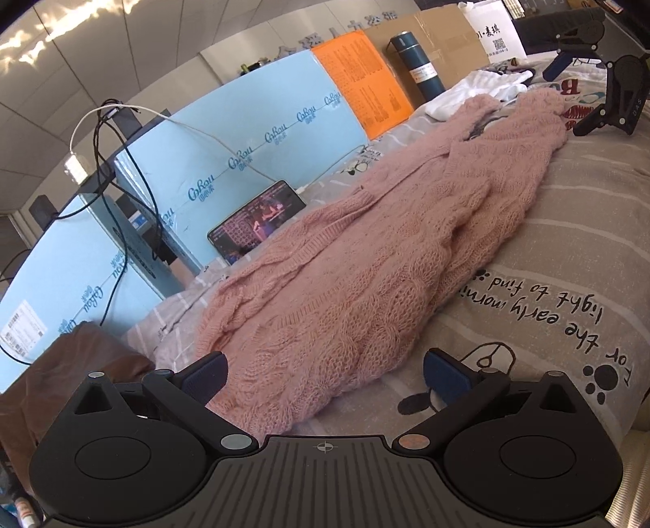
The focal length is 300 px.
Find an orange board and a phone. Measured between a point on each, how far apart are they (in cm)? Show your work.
Orange board: at (350, 59), depth ~ 59.8 cm
Phone: at (249, 226), depth ~ 46.0 cm
Offset in the image plane ~ 48.9 cm
Depth offset = 59.8 - 46.0 = 13.8 cm
Straight-line distance = sqrt(offset in the image plane**2 + depth offset**2) = sqrt(48.9**2 + 13.8**2) = 50.8 cm
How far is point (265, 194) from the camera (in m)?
0.473
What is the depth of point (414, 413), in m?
0.122
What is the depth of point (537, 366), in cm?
9.9
